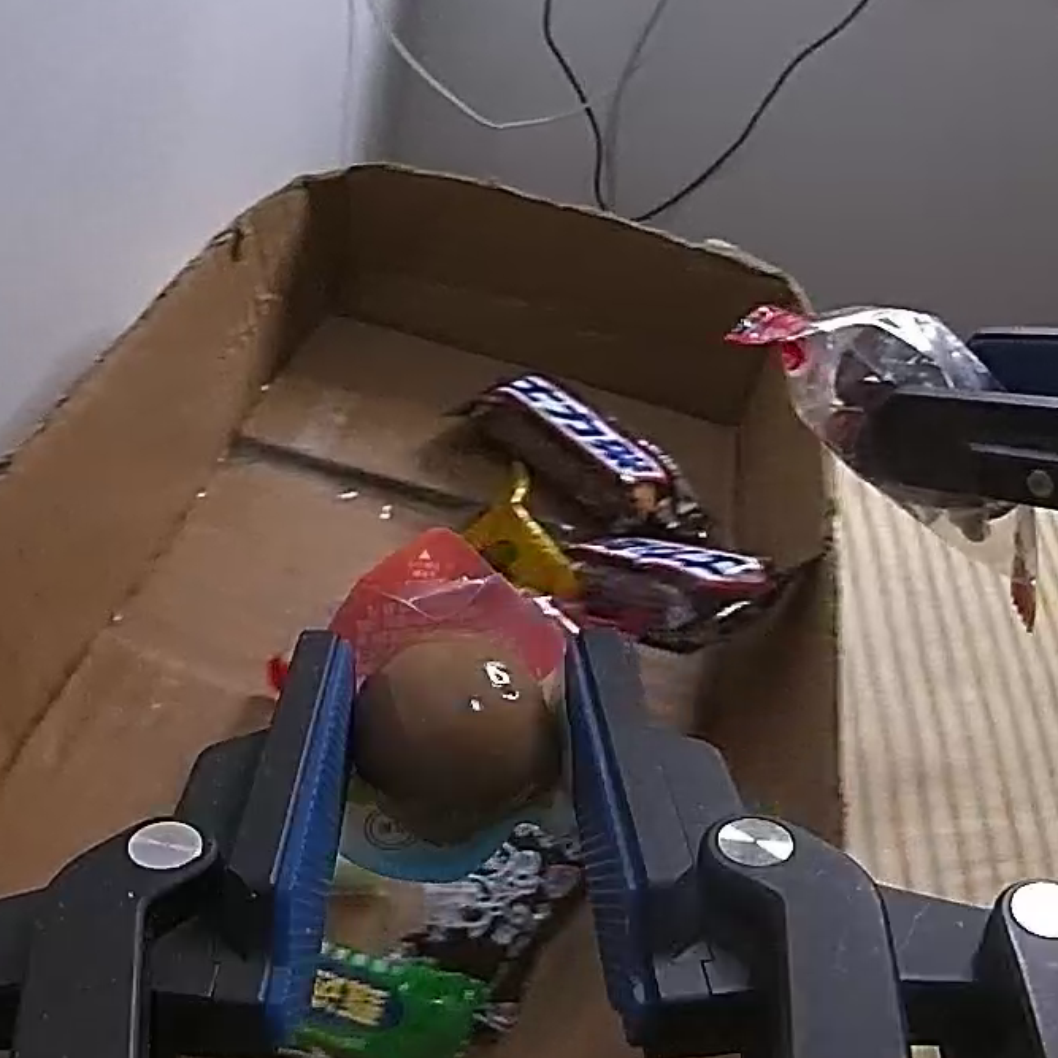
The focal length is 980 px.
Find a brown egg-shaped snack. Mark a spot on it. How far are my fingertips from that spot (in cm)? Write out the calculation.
Where the fingertips would meet: at (457, 660), depth ≈ 13.1 cm
Brown egg-shaped snack: at (456, 732), depth ≈ 10.6 cm
Forward = object depth - fingertip depth = 10.6 - 13.1 = -2.5 cm
Right of the fingertips ≈ 0.0 cm
Down from the fingertips ≈ 0.2 cm
Distance = √(forward² + right² + down²) = √((-2.5)² + 0.0² + 0.2²) = 2.5 cm
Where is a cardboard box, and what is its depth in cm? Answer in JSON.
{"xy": [260, 438], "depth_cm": 29.1}
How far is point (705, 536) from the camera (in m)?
0.28
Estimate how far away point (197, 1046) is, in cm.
6.6
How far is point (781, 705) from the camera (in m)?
0.19
